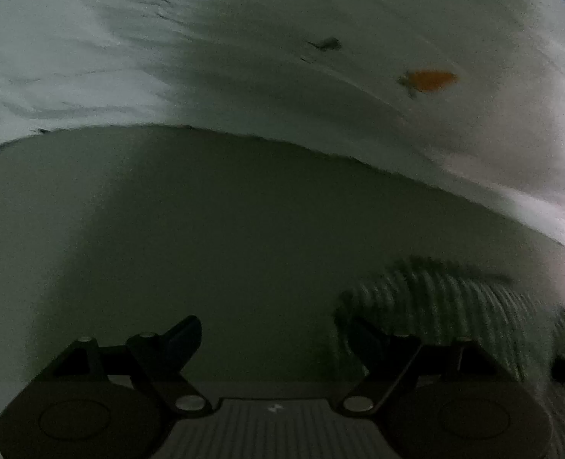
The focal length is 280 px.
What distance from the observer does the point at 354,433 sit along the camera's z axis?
0.047m

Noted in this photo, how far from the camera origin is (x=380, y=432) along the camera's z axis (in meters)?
0.046

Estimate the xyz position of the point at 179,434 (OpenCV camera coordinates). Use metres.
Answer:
(-0.021, 0.043, 0.045)

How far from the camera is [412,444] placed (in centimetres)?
4.0

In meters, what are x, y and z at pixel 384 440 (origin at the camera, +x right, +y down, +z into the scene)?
(0.022, 0.043, 0.043)

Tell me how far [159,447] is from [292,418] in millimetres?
30

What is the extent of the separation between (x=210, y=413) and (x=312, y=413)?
0.024m

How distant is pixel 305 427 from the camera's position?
0.164 ft

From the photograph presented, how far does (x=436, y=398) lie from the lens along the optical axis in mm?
53

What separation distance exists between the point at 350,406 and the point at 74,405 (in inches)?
2.63

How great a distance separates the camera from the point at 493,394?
0.049 metres

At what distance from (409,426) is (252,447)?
0.034 meters

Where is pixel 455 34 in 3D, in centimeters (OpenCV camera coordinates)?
(19.2, -21.8, 21.4)

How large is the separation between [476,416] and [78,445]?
0.087 meters

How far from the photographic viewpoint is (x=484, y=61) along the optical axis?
223 mm

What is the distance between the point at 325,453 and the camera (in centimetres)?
4.2

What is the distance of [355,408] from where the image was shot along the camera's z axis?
54mm
